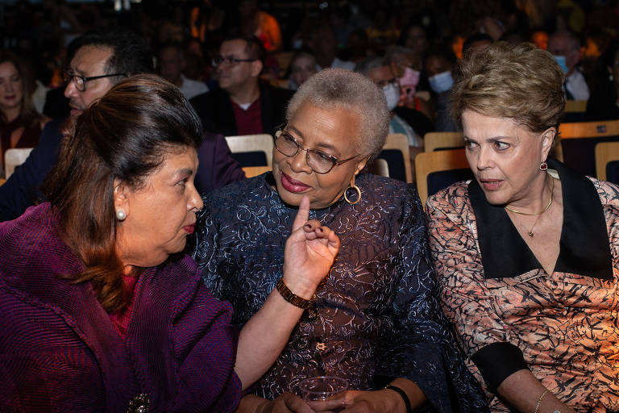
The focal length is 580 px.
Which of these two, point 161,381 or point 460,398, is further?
point 460,398

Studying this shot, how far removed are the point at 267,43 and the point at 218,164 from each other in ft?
22.5

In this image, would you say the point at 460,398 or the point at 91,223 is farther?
the point at 460,398

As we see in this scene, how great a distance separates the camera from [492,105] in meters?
1.94

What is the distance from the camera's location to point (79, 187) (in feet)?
4.79

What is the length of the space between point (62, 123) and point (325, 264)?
1.76 metres

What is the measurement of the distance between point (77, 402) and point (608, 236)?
1787 millimetres

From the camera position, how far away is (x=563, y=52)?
643cm

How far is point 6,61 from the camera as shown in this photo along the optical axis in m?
4.58

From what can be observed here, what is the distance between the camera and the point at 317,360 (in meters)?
1.94

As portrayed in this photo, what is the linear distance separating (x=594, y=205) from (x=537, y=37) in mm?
6029

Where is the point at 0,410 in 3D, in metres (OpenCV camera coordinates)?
(-0.68, 0.45, 1.28)

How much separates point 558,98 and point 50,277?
1.69 m

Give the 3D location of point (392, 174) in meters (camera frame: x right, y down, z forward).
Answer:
(0.48, -0.18, 3.34)

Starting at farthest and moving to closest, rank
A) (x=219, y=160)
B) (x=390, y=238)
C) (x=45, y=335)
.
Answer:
(x=219, y=160) > (x=390, y=238) > (x=45, y=335)

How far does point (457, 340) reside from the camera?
6.89 feet

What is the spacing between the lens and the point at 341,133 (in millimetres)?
1985

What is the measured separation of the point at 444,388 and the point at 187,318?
3.01 feet

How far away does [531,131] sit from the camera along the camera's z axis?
6.49ft

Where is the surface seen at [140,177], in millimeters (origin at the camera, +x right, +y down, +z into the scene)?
(-430, -75, 1486)

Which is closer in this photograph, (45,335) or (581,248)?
(45,335)

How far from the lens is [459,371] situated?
6.69ft

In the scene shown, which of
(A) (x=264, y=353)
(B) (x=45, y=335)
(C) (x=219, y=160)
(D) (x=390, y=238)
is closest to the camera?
(B) (x=45, y=335)
